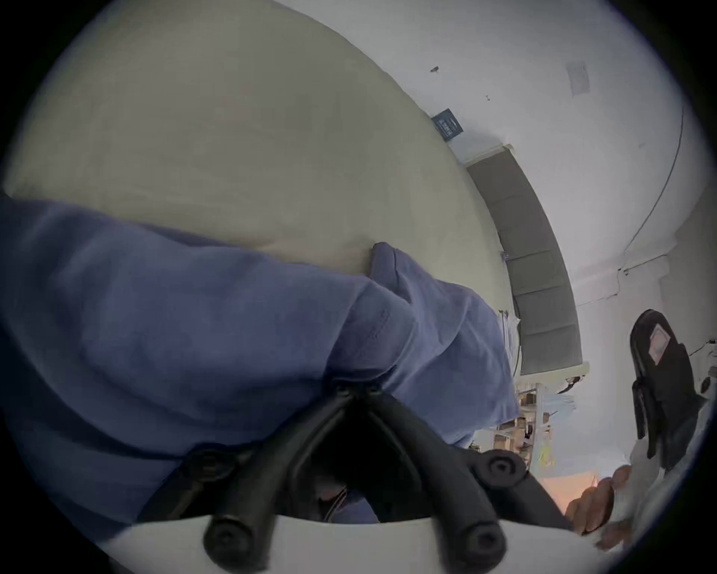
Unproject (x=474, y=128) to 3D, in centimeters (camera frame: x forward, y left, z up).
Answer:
(80.8, -61.4, 85.2)

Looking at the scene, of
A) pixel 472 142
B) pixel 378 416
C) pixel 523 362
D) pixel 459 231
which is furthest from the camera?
pixel 472 142

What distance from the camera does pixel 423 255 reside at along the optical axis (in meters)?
0.22

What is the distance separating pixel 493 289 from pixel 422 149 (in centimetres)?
39.0

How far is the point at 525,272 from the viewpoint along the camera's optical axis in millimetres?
698

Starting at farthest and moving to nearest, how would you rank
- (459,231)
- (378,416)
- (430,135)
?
(430,135) > (459,231) > (378,416)

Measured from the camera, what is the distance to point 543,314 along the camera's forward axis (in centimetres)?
61.9

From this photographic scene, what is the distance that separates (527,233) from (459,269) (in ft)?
2.44

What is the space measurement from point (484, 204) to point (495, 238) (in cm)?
23.1

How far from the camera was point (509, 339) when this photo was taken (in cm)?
56.5

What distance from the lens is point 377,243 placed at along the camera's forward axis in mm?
156

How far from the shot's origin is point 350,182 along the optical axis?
153mm

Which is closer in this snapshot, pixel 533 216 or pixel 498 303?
pixel 498 303

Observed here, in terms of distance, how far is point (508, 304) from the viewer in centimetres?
62.7

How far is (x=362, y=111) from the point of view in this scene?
0.21 metres

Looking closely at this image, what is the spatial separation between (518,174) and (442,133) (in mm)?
449

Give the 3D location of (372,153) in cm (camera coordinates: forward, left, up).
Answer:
(19.2, -1.4, 14.0)

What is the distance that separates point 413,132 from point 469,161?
3.019 ft

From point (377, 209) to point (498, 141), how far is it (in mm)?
1294

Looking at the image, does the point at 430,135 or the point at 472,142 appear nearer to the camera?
the point at 430,135

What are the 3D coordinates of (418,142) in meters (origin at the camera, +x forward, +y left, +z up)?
(0.350, -0.120, 0.291)

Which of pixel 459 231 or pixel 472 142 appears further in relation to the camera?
pixel 472 142

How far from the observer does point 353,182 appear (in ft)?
0.51
